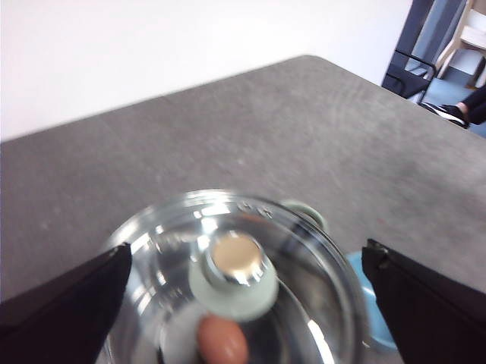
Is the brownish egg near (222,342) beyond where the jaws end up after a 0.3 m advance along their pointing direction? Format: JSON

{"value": false}

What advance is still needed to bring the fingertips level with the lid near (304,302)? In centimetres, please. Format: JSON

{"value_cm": 19.3}

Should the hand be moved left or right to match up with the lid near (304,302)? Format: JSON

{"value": "right"}

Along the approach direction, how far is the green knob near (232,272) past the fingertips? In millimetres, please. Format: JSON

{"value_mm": 98}

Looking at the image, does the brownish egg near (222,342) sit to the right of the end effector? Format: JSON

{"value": false}

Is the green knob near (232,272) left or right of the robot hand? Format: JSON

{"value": "left"}

